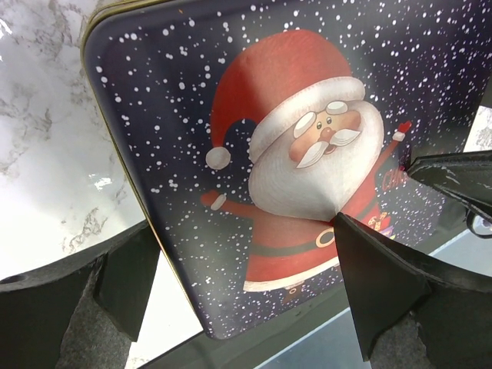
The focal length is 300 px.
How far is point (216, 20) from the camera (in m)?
0.08
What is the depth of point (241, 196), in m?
0.12
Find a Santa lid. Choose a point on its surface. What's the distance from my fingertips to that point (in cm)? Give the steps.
Where the fingertips would meet: pixel (246, 223), depth ≈ 14.9 cm
Santa lid: pixel (287, 76), depth ≈ 9.6 cm
Ahead = object depth - fingertip depth = 9.6 - 14.9 = -5.3 cm
Right of the fingertips ≈ 1.4 cm
Down from the fingertips ≈ -5.3 cm
Total distance = √(ahead² + right² + down²) = √((-5.3)² + 1.4² + (-5.3)²) = 7.6 cm
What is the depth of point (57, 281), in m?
0.07
